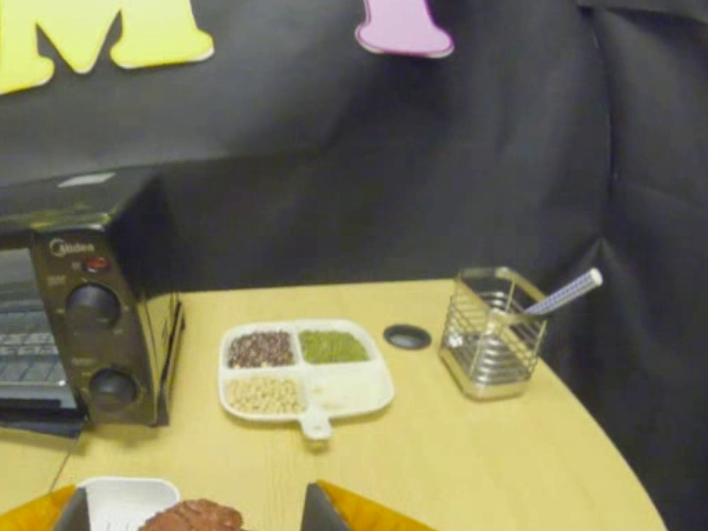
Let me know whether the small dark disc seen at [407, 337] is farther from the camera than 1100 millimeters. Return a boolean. False
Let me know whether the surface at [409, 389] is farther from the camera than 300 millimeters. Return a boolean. True
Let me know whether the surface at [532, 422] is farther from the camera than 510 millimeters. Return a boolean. False
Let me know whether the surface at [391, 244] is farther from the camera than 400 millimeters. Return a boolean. True
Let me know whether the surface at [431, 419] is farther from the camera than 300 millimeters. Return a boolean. True
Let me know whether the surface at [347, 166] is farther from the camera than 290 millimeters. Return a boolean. True
